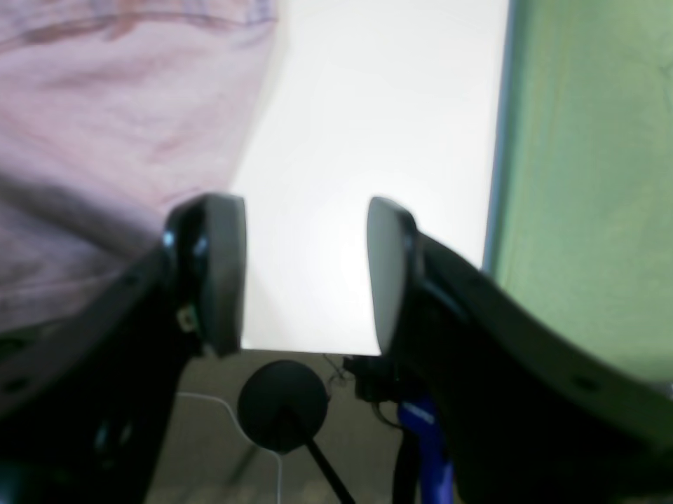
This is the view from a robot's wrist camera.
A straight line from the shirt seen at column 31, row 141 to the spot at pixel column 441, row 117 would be 20cm long.
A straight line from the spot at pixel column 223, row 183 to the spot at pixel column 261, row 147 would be 3cm long.
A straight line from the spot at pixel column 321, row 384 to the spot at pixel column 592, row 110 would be 87cm long.
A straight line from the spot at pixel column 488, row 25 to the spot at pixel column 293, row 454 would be 102cm long.
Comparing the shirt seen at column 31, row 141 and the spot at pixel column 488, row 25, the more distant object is the spot at pixel column 488, row 25.
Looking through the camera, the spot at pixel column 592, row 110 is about 27cm away.
